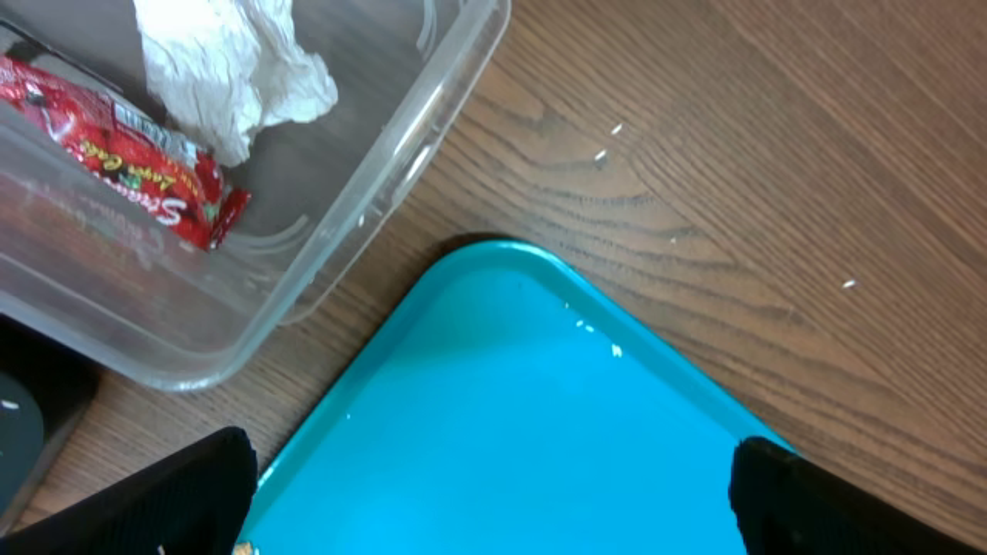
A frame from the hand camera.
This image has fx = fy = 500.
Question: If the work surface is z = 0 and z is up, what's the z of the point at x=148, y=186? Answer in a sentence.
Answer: Its height is 0.025 m.

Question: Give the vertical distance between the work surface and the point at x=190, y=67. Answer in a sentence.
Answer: It's 0.044 m up.

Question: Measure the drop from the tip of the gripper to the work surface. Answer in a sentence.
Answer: The tips are 0.157 m up.

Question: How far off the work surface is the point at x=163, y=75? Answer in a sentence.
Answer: It's 0.039 m up.

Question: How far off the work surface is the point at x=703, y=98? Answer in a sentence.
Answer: Its height is 0.000 m.

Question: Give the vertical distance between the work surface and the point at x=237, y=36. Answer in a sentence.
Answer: It's 0.048 m up.

